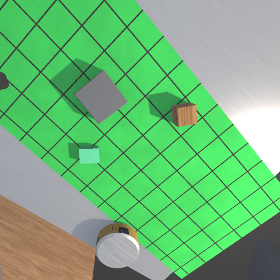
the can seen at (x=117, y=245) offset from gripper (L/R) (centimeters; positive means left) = +1.1
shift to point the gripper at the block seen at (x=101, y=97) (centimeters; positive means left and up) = [+3.4, +4.5]
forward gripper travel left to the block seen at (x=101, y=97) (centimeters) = 23.4
